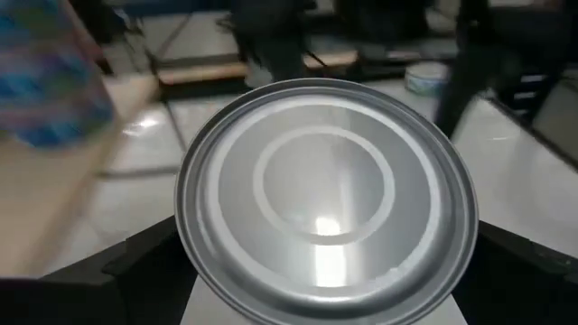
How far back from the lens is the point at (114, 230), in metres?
It's roughly 0.349 m from the lens.
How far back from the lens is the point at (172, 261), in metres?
It's roughly 0.079 m from the lens.
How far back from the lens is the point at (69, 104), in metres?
It's roughly 0.223 m from the lens.
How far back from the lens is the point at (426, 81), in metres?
It's roughly 0.536 m from the lens.
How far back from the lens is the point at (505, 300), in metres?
It's roughly 0.071 m from the lens.
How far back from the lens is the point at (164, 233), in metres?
It's roughly 0.080 m from the lens.
